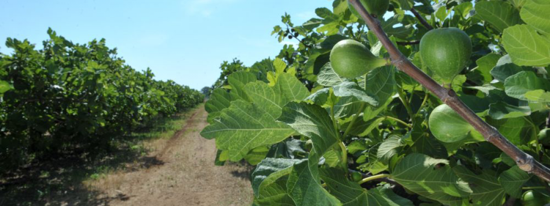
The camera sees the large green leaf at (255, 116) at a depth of 47.2 cm.
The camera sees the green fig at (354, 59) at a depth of 35.3 cm.
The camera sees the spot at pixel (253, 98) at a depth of 47.3 cm.
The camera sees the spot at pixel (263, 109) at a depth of 47.3 cm.
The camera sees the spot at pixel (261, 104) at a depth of 47.2 cm.
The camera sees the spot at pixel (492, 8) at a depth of 53.8 cm.
